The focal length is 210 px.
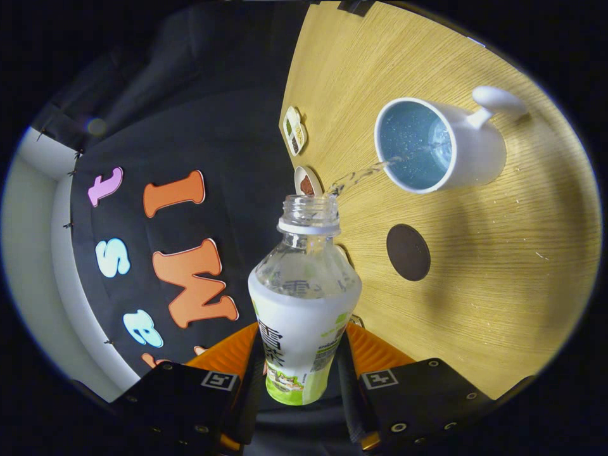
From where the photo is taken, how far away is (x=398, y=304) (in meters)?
0.39

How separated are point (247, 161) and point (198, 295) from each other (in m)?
0.66

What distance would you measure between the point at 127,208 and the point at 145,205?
12.4 cm

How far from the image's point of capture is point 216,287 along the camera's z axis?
2.376 feet

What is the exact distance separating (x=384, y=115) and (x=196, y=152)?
87.8 centimetres

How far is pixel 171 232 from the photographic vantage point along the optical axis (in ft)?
2.40

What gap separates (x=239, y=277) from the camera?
0.74m

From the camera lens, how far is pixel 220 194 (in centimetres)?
78.4

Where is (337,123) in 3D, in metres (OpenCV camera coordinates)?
(0.075, -0.270, 0.406)

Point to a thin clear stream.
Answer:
(362, 173)

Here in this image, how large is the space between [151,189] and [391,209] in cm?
95.4

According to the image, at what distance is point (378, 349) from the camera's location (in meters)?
0.09

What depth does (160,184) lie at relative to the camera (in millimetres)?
754

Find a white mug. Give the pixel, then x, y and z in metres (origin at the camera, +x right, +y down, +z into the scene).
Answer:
(441, 143), at (0.167, -0.120, 0.191)

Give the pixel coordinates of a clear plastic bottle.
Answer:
[306,297]

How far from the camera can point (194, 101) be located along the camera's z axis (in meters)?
0.80

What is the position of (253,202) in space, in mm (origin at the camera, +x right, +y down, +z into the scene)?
(-200, -117, 797)

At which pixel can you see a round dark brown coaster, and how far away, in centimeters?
[408,252], 33.0 centimeters

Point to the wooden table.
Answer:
(498, 285)

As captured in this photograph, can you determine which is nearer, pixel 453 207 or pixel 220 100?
pixel 453 207

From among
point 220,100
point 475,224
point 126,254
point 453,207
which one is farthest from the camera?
point 220,100

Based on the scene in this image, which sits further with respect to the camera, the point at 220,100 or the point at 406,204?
the point at 220,100
